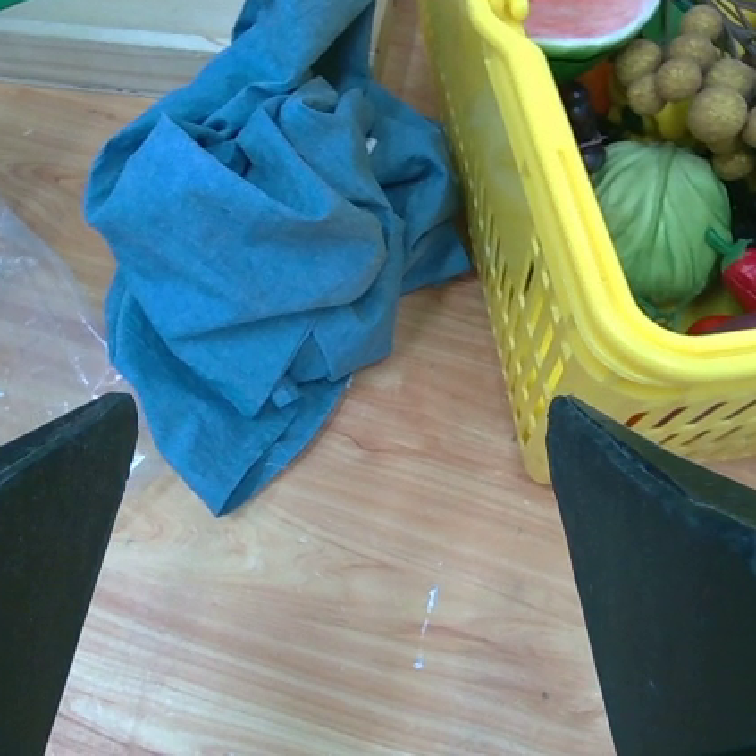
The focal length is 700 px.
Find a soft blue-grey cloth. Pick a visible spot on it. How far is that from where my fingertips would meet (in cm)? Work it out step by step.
Where the fingertips would meet: pixel (338, 414), depth ≈ 14.9 cm
Soft blue-grey cloth: pixel (324, 206), depth ≈ 32.6 cm
Ahead = object depth - fingertip depth = 32.6 - 14.9 = 17.7 cm
Right of the fingertips ≈ -1.4 cm
Down from the fingertips ≈ -7.4 cm
Total distance = √(ahead² + right² + down²) = √(17.7² + (-1.4)² + (-7.4)²) = 19.2 cm
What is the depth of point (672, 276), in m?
0.388
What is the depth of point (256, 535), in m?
0.388
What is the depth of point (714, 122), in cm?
34.5
